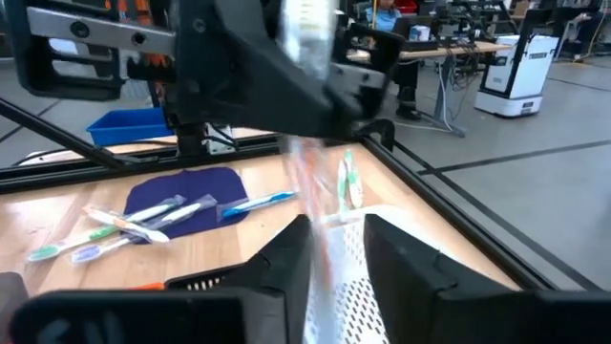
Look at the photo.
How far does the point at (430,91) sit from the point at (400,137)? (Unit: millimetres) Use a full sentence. The estimated distance from the point at (430,91) to the point at (400,137) is 1174 mm.
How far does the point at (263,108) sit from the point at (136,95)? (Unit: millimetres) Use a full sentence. The estimated distance from the point at (263,108) to the point at (136,95) is 2835 mm.
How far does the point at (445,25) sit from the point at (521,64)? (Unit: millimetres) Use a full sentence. The estimated distance from the point at (445,25) to the point at (521,64) is 859 mm.
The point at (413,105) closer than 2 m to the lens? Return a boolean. False
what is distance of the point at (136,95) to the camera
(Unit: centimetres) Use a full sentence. From the lens, the point at (136,95) is about 251.4 cm away.
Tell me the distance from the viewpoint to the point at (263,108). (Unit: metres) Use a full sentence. Seen from the camera, the point at (263,108) lies at a depth of 0.115 m.
